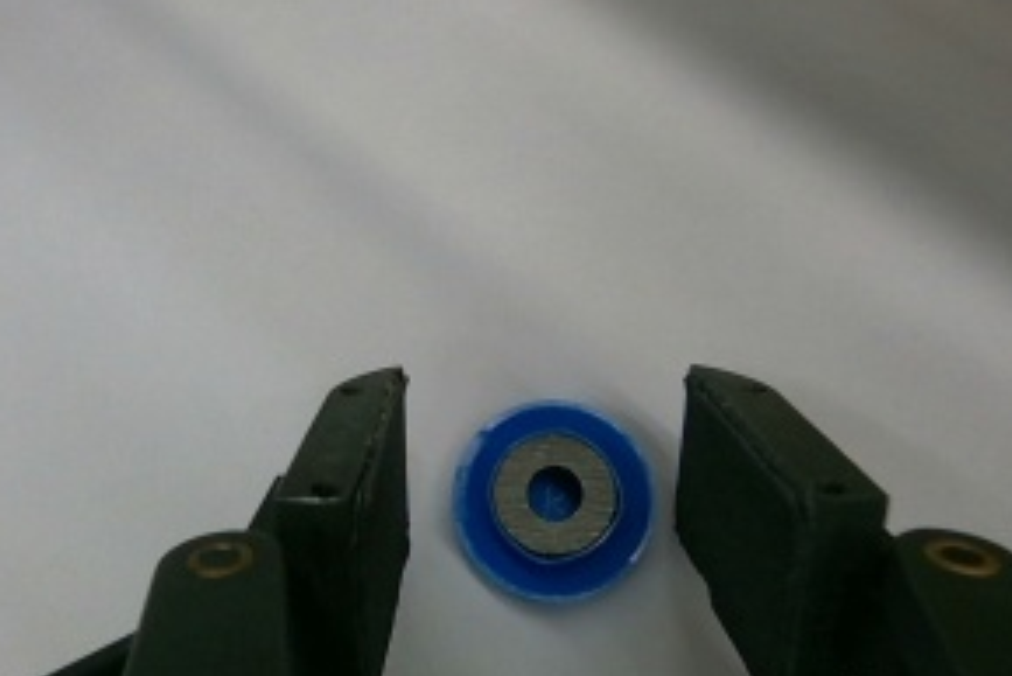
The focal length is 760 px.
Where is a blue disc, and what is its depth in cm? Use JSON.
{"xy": [551, 576], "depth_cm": 11.1}
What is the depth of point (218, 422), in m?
0.13
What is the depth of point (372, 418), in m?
0.09
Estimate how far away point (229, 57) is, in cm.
15.4
